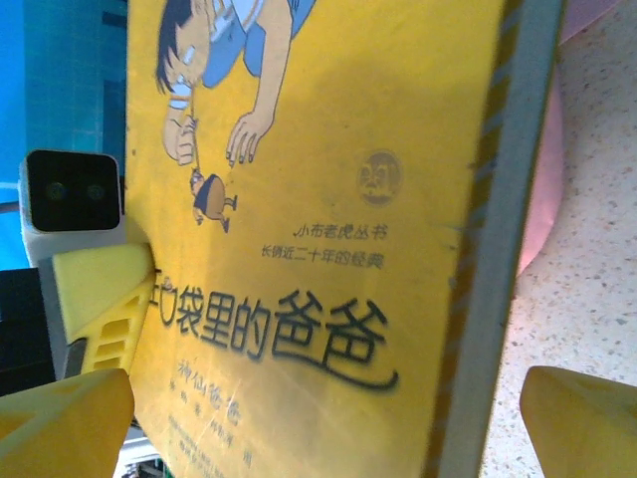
**In the end effector frame, what up/down move lines me up with the book near 330,154 in inches?**
up 2.2 inches

**i need the depth for the book near 330,154
Report lengths in inches.**
about 2.8 inches

